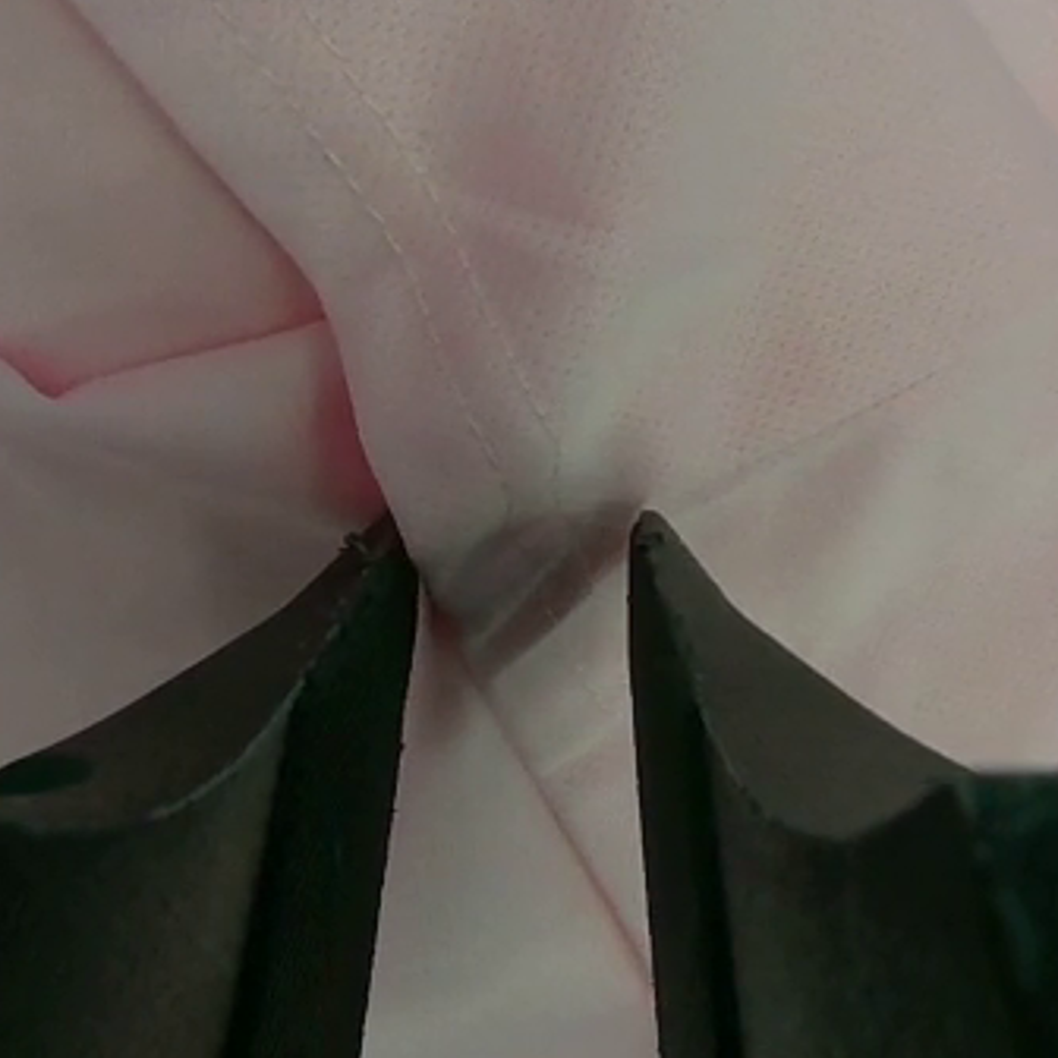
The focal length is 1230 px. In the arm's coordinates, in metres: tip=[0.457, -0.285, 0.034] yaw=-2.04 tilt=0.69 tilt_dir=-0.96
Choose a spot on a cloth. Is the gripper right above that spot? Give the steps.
Cloth: at (499, 540)
Where the gripper would land: (508, 591)
Gap right in the picture: about -0.003 m
Gap up in the picture: about 0.008 m
Picture right, in the arm's axes = (cos(yaw), sin(yaw)) = (cos(-2.04), sin(-2.04)) = (-0.452, -0.892)
Picture up, in the arm's axes = (-sin(yaw), cos(yaw)) = (0.892, -0.452)
Move = gap right * picture right + gap up * picture up = -0.003 * (-0.452, -0.892) + 0.008 * (0.892, -0.452) = (0.008, -0.001) m
Goal = tip + move = (0.457, -0.285) + (0.008, -0.001) = (0.465, -0.286) m
Length of the move = sqrt(0.008^2 + (-0.001)^2) = 0.008 m
Lined up (within 0.02 m)? 0.008 < 0.02, so yes
